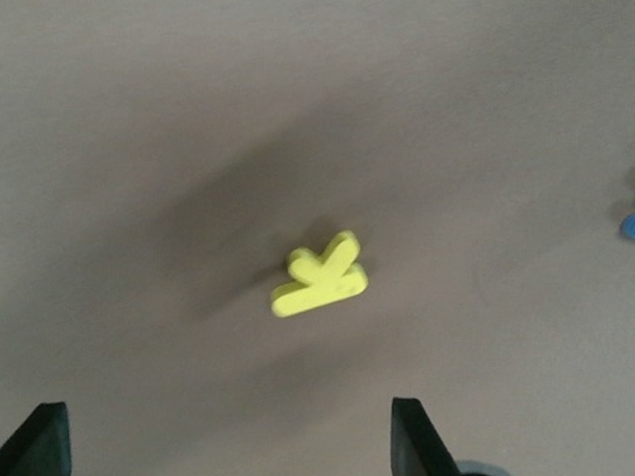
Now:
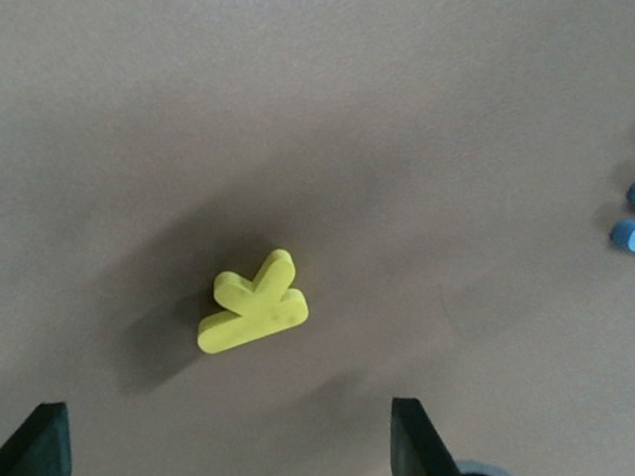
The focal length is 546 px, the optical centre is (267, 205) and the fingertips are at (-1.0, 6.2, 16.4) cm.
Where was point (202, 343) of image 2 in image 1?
[276, 307]
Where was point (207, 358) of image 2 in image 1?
[278, 319]
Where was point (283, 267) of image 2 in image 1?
[349, 246]
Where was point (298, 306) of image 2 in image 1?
[358, 279]
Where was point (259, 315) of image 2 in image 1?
[325, 285]
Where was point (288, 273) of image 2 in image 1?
[353, 251]
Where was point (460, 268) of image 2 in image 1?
[490, 249]
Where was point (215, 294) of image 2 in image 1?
[290, 267]
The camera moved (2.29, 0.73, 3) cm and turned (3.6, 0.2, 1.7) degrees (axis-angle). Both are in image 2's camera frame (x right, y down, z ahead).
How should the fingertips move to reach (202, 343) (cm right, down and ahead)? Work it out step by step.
In image 1: (276, 307)
Lens distortion: small
Without the rotation = (276, 307) rotated by (-3.6, -0.2, -1.7) degrees = (278, 343)
Shift in x = 278 - 202 = 76 px
Pixels from centre = 278 - 267 = 11 px
Depth = (focal length * move right - pixels from centre * move ahead) / shift = (546 * 2.29 - 11 * 3) / 76 = (1250.34 - 33) / 76 = 1217.34 / 76 = 16.0 cm
Right of the camera = (x - centre x) * depth / focal length = (202 - 267) * 16.0 / 546 = -1.9 cm
Down from the camera = (y - centre y) * depth / focal length = (343 - 205) * 16.0 / 546 = 4.0 cm
Offset = (right, down, depth) - fingertips = (-1.9, 4.0, 16.0) - (-1.0, 6.2, 16.4) = (-0.9, -2.2, -0.4) cm
Between the fingers? no
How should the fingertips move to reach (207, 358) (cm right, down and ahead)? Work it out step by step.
In image 1: (278, 319)
Lens distortion: small
Without the rotation = (278, 319) rotated by (-3.6, -0.2, -1.7) degrees = (280, 355)
Shift in x = 280 - 207 = 73 px
Pixels from centre = 280 - 267 = 13 px
Depth = (focal length * move right - pixels from centre * move ahead) / shift = (546 * 2.29 - 13 * 3) / 73 = (1250.34 - 39) / 73 = 1211.34 / 73 = 16.6 cm
Right of the camera = (x - centre x) * depth / focal length = (207 - 267) * 16.6 / 546 = -1.8 cm
Down from the camera = (y - centre y) * depth / focal length = (358 - 205) * 16.6 / 546 = 4.7 cm
Offset = (right, down, depth) - fingertips = (-1.8, 4.7, 16.6) - (-1.0, 6.2, 16.4) = (-0.8, -1.5, 0.2) cm
Between the fingers? maybe
